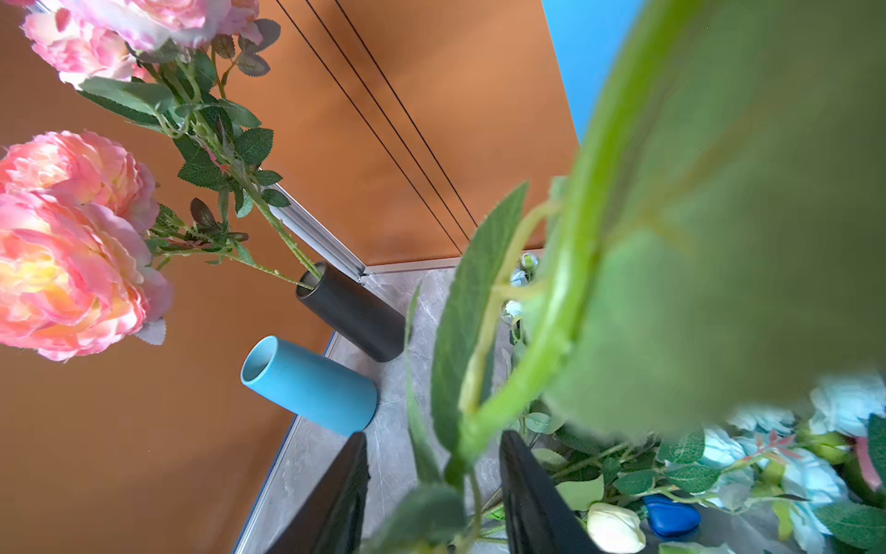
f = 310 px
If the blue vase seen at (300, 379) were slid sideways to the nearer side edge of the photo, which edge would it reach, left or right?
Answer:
left
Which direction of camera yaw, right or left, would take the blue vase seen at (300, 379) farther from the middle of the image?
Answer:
right
